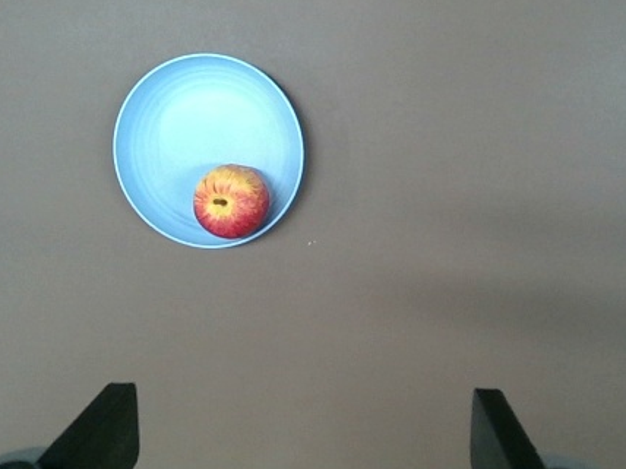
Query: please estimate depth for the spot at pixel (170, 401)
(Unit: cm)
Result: ~67.3cm
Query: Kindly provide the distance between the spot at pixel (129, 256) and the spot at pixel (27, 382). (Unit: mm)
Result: ~205mm
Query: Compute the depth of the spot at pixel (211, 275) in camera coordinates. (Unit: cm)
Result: ~63.6cm
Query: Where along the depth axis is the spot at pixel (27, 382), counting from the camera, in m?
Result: ~0.689m
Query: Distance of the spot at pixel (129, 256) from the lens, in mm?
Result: ~642mm
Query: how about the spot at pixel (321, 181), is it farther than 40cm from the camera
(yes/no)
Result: yes
